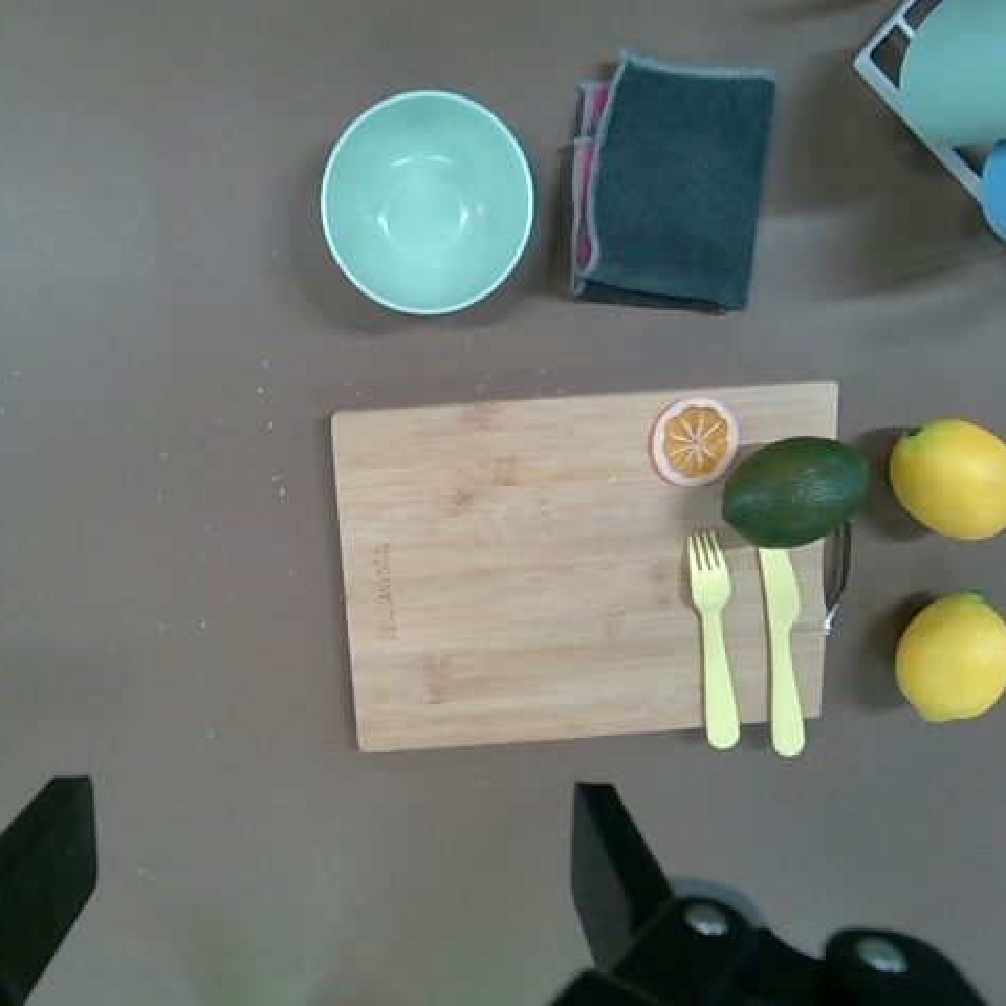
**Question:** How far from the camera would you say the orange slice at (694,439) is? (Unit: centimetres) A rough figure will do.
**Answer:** 52cm

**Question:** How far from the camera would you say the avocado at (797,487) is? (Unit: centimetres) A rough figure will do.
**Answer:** 48cm

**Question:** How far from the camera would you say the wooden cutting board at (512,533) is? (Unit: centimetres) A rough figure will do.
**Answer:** 54cm

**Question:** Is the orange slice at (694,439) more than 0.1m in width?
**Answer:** Nope

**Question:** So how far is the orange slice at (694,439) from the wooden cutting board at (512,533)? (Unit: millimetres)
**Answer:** 133mm

